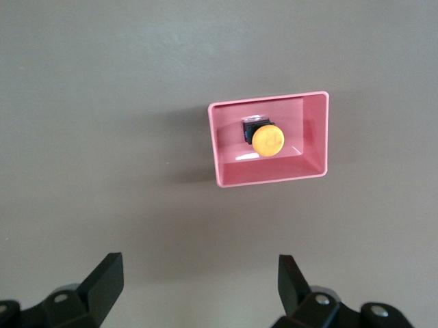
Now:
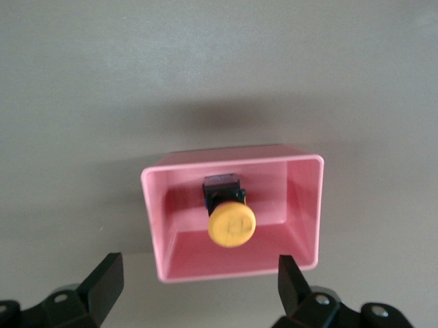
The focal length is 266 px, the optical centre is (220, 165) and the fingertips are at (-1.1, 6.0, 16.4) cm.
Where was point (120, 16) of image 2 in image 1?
[185, 5]
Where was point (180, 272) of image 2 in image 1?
[231, 181]
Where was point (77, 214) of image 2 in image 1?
[151, 153]
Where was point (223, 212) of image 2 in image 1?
[263, 130]
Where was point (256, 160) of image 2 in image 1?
[283, 96]
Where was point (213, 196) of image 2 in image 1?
[253, 126]
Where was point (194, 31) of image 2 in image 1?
[235, 13]
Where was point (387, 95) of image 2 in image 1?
[376, 54]
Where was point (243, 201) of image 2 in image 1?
[274, 125]
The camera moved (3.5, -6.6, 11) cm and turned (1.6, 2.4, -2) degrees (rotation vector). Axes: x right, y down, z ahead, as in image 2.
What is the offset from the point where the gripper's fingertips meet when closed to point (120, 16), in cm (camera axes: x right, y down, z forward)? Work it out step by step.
Match in image 1: (185, 5)
Lens distortion: small
With the camera's turn undone = (185, 5) rotated by (-1.6, -2.4, 2) degrees = (180, 13)
Parallax in x = 180 - 120 = 60 px
Pixels from centre = 180 - 220 = -40 px
Depth = (focal length * move right - pixels from centre * move ahead) / parallax = (266 * 3.5 - (-40) * 11) / 60 = (931 - (-440)) / 60 = 1371 / 60 = 22.9 cm
Right of the camera: about -8.7 cm
Down from the camera: about -13.0 cm
From the fingertips = (right, down, depth) - fingertips = (-8.7, -13.0, 22.9) - (-1.1, 6.0, 16.4) = (-7.6, -19.0, 6.5) cm
Between the fingers? no
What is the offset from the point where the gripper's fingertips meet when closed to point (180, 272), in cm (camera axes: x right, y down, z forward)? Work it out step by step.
Match in image 1: (231, 181)
Lens distortion: small
With the camera's turn undone = (231, 181) rotated by (-1.6, -2.4, 2) degrees = (219, 189)
Parallax in y = 189 - 272 = -83 px
Pixels from centre = 189 - 165 = 24 px
Depth = (focal length * move down - pixels from centre * move ahead) / parallax = (266 * (-6.6) - 24 * 11) / (-83) = (-1755.6 - 264) / (-83) = -2019.6 / (-83) = 24.3 cm
Right of the camera = (x - centre x) * depth / focal length = (180 - 220) * 24.3 / 266 = -3.7 cm
Down from the camera = (y - centre y) * depth / focal length = (272 - 165) * 24.3 / 266 = 9.8 cm
From the fingertips = (right, down, depth) - fingertips = (-3.7, 9.8, 24.3) - (-1.1, 6.0, 16.4) = (-2.6, 3.8, 7.9) cm
Between the fingers? no
